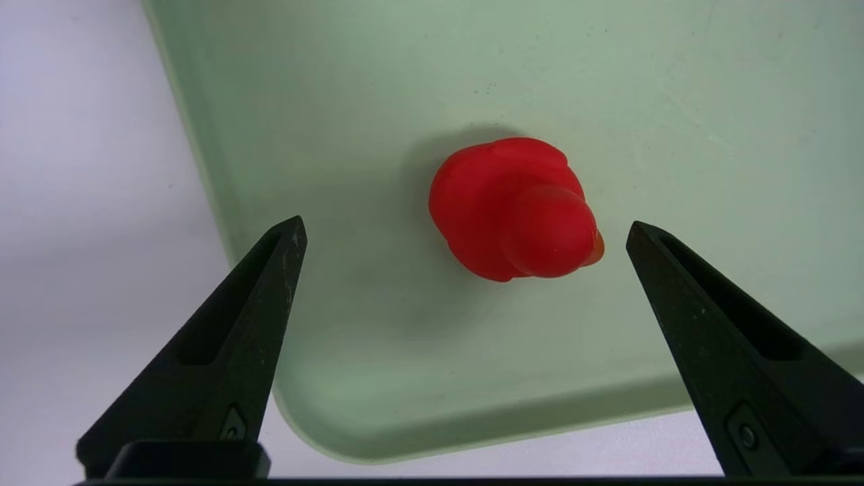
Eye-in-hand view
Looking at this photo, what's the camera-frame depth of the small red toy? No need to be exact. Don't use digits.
twelve centimetres
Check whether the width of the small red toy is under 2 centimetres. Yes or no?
no
